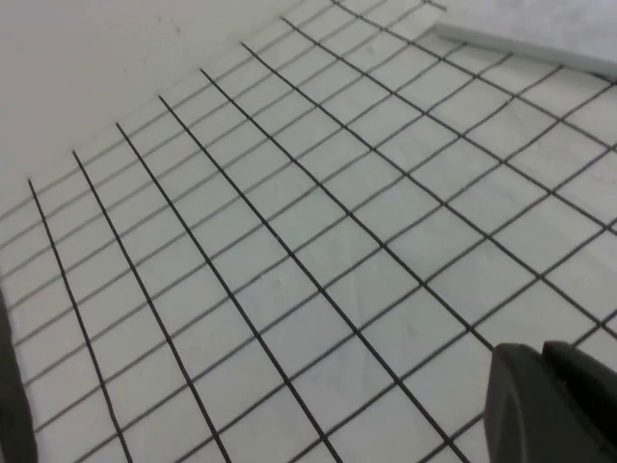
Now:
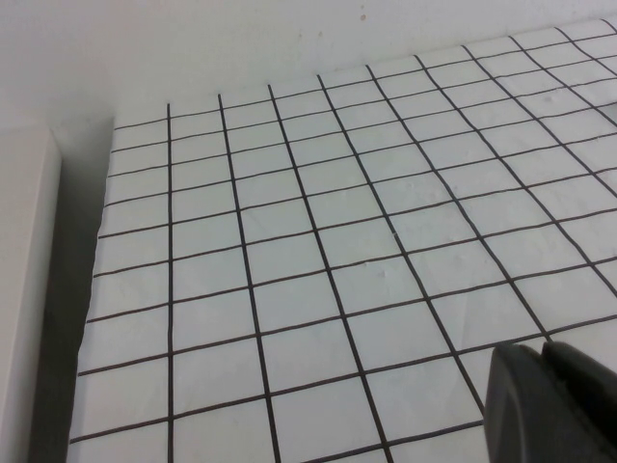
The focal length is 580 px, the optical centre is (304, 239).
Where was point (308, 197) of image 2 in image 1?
[192, 229]
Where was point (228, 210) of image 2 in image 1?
[124, 271]
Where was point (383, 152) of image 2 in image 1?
[244, 159]
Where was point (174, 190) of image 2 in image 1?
[66, 270]
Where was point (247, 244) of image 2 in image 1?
[152, 299]
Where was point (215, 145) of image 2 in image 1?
[88, 207]
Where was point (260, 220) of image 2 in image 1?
[156, 270]
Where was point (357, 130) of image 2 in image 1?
[214, 144]
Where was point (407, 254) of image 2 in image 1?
[293, 253]
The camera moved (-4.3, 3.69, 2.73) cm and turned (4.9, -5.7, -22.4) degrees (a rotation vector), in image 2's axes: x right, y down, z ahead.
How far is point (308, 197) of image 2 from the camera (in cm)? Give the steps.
Same point in image 1: (192, 229)
Lens distortion: small
Corrected for the turn = (192, 229) rotated by (-4.9, 5.7, 22.4) degrees = (252, 247)
Shift in x = 252 − 308 = -56 px
Pixels from centre = 252 − 304 = -52 px
Depth = (focal length × move right − pixels from centre × move ahead) / shift = (580 × (-4.3) − (-52) × 2.73) / (-56) = (-2494 − (-141.96)) / (-56) = -2352.04 / (-56) = 42.0 cm
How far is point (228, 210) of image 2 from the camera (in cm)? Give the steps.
Same point in image 1: (124, 271)
Lens distortion: small
Corrected for the turn = (124, 271) rotated by (-4.9, 5.7, 22.4) degrees = (176, 260)
Shift in x = 176 − 228 = -52 px
Pixels from centre = 176 − 304 = -128 px
Depth = (focal length × move right − pixels from centre × move ahead) / shift = (580 × (-4.3) − (-128) × 2.73) / (-52) = (-2494 − (-349.44)) / (-52) = -2144.56 / (-52) = 41.2 cm
